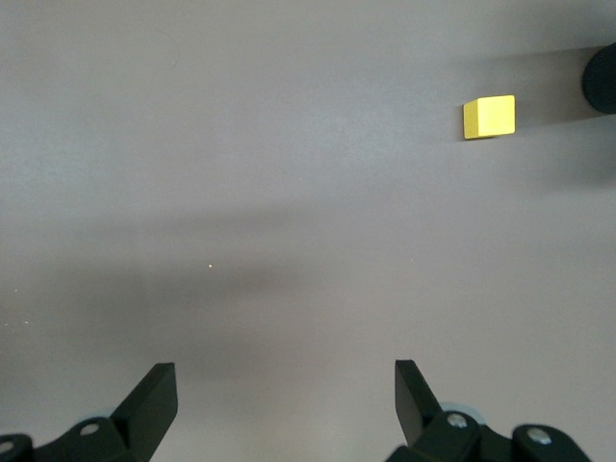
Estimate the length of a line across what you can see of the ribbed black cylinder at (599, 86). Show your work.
Actual size: about 7.9 cm
Endpoints: (599, 51), (599, 110)
Apparent size = 110 - 51 = 59 px
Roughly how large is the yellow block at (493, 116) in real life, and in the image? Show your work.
Actual size: about 6.5 cm
Endpoints: (464, 119), (514, 114)
Apparent size = sqrt((514 - 464)^2 + (119 - 114)^2) = 50 px
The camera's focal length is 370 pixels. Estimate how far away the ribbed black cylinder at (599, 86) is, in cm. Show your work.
Depth = focal length * actual size / apparent size = 370 * 7.9 / 59 = 49.5 cm
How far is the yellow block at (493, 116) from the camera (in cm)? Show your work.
Depth = focal length * actual size / apparent size = 370 * 6.5 / 50 = 48.1 cm
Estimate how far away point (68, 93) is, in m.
0.538
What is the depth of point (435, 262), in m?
0.577
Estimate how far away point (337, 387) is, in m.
0.613
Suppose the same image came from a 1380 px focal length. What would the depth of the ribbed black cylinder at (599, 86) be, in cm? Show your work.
Depth = focal length * actual size / apparent size = 1380 * 7.9 / 59 = 184.8 cm
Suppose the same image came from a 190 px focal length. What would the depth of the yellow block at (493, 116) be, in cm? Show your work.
Depth = focal length * actual size / apparent size = 190 * 6.5 / 50 = 24.7 cm
